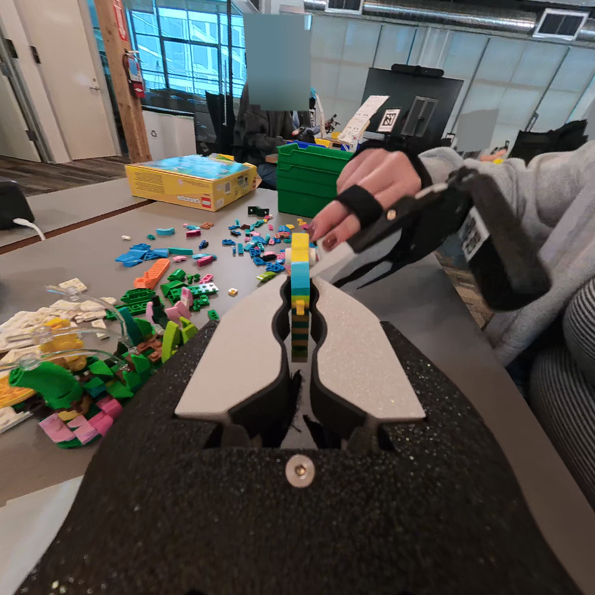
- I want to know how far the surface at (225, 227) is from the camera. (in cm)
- Roughly 46.1 centimeters from the viewpoint.
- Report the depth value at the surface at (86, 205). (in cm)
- About 46.0 centimeters from the camera.
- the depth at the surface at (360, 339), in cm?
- It's 8.7 centimeters away.
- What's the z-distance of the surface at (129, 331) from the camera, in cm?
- Estimated at 19.1 centimeters.
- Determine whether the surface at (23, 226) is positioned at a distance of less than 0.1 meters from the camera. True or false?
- false
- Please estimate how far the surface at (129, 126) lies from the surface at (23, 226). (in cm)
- Approximately 353.4 centimeters.
